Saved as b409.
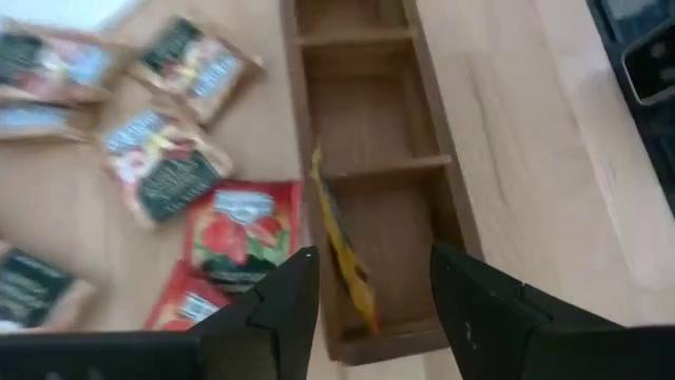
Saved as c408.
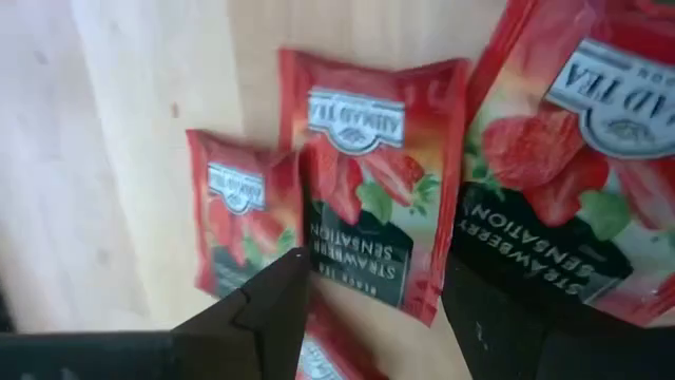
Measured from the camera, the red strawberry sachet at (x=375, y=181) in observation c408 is 0.10 meters away.
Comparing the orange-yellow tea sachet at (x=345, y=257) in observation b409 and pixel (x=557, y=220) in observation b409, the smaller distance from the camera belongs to the orange-yellow tea sachet at (x=345, y=257) in observation b409.
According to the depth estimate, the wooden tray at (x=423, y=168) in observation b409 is 0.17 meters from the camera.
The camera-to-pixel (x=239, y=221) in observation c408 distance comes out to 0.13 meters.
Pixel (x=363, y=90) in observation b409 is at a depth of 0.22 meters.
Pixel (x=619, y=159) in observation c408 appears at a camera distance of 0.07 meters.
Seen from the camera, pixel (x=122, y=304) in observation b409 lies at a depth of 0.18 meters.
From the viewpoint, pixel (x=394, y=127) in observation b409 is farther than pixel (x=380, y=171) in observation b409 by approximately 0.05 meters.
